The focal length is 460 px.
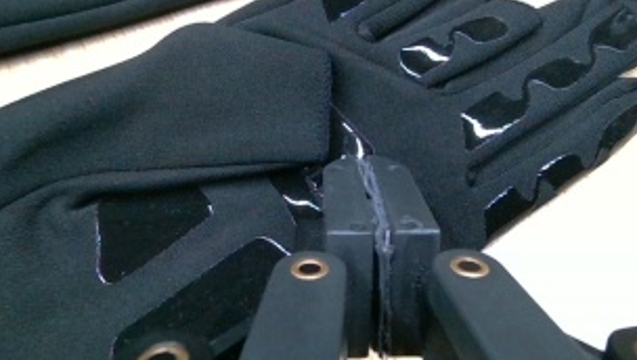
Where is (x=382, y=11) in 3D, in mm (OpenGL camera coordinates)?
(20, 52, -137)

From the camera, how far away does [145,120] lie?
115mm

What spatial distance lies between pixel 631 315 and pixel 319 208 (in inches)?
3.02

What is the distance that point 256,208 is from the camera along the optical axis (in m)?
0.11

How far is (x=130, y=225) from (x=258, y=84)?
47 mm

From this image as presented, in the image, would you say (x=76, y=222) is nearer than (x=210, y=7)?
Yes

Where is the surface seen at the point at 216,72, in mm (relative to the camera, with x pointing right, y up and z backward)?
(-26, 28, -117)

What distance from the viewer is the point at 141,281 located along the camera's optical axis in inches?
3.87

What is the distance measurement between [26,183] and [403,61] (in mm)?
99

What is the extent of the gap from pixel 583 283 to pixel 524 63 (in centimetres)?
6.1

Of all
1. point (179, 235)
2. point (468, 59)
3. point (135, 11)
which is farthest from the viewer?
point (135, 11)

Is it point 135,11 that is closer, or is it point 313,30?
point 313,30

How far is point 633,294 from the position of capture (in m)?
0.11

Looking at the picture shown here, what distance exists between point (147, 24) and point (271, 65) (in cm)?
6.7

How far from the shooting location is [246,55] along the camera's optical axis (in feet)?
0.39

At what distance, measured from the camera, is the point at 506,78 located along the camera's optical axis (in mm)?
125

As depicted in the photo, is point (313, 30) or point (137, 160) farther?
point (313, 30)

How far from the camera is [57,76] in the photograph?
0.15 metres

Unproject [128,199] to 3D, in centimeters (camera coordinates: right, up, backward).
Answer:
(-4.5, -0.5, -10.9)

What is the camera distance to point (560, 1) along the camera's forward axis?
0.14 m

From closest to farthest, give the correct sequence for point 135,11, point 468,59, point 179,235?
point 179,235 < point 468,59 < point 135,11

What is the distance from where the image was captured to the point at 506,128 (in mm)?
116

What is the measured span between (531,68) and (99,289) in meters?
0.12
